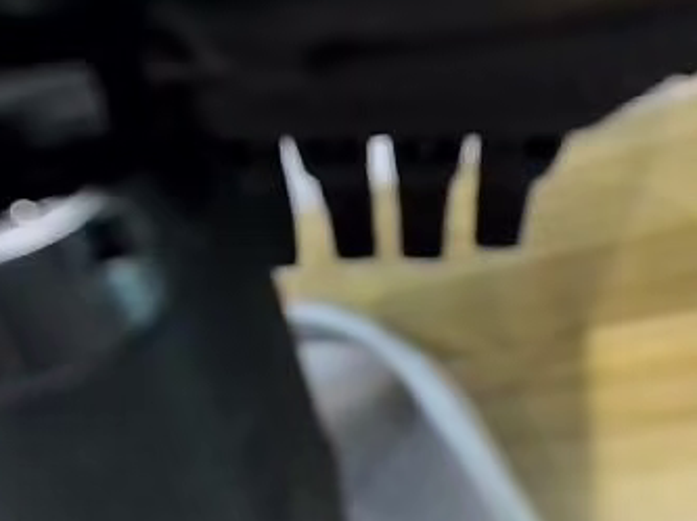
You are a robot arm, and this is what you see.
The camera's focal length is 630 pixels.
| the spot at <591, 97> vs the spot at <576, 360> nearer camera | spot at <591, 97> |
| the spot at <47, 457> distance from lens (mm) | 60 |
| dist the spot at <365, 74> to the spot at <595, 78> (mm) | 22 |
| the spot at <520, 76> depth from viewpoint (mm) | 59 |
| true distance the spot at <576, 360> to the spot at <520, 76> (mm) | 162 |
